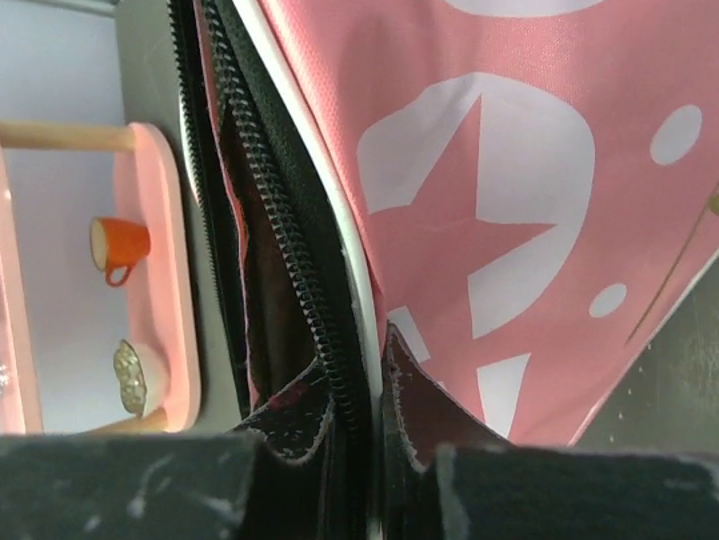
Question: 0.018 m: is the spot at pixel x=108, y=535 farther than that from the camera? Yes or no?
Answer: yes

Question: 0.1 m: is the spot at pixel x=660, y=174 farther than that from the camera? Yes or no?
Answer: yes

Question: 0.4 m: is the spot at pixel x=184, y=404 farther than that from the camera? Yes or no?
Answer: yes

